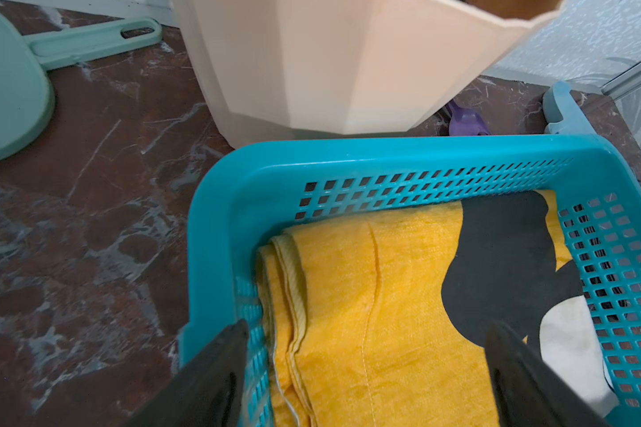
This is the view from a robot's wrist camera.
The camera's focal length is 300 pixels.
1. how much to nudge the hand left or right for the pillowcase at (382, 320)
Right 1.2 cm.
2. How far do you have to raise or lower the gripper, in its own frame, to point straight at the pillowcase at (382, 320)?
Down 7.8 cm.
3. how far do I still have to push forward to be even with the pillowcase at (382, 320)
6.7 cm.
